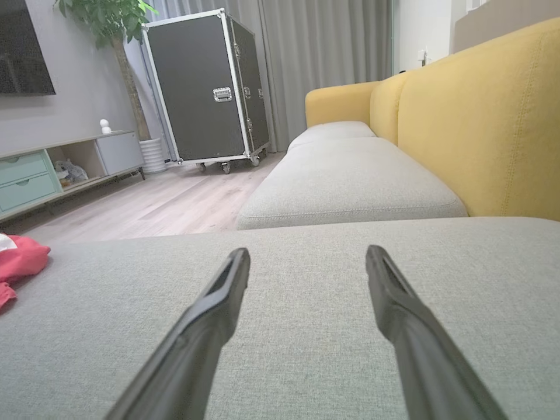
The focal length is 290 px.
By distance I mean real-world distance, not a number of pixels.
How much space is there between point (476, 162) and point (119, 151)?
292.6 cm

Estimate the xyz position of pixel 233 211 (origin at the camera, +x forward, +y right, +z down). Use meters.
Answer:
(1.781, -0.281, 0.010)

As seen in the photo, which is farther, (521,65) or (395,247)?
(521,65)

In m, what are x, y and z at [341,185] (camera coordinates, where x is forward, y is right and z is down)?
(0.720, 0.155, -0.061)

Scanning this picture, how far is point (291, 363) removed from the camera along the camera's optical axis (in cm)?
21.6

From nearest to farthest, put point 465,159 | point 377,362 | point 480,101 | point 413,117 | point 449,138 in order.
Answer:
1. point 377,362
2. point 480,101
3. point 465,159
4. point 449,138
5. point 413,117

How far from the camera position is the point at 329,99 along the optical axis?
2.725 meters

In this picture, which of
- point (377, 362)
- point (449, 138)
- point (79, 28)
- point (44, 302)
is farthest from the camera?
point (79, 28)

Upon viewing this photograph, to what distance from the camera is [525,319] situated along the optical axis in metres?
0.218

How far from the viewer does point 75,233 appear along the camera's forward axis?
1.799 m

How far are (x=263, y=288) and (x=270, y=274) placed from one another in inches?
1.03

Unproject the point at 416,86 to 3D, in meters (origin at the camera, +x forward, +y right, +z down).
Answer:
(1.154, 0.553, -0.502)

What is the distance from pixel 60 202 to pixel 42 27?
145.1 cm

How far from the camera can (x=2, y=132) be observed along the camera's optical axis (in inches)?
85.12

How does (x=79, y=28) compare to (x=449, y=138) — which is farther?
(x=79, y=28)

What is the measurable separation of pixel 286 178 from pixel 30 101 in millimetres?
2595

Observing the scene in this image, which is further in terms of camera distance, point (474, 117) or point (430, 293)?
point (474, 117)

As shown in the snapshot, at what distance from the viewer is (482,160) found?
589 millimetres

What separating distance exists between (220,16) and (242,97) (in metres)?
0.606

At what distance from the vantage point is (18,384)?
0.791 feet

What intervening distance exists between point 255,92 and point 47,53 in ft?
5.839

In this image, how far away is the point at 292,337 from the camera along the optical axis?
23.9 cm

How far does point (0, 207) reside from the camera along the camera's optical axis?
1.804m
